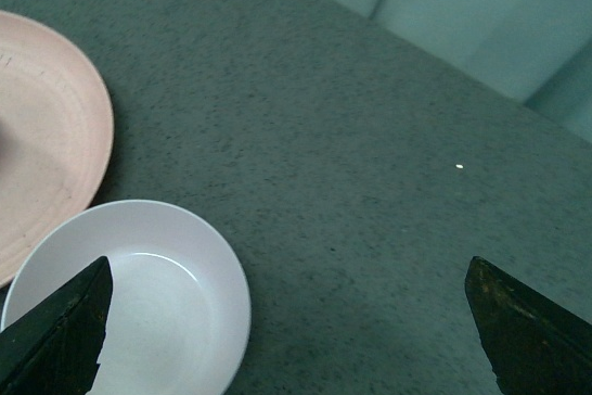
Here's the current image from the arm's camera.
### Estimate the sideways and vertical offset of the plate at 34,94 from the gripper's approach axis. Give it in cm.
16.8 cm to the left, then 4.3 cm down

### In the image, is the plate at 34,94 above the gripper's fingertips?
yes

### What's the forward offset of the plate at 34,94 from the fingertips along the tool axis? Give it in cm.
23.3 cm

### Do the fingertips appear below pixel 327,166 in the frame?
yes

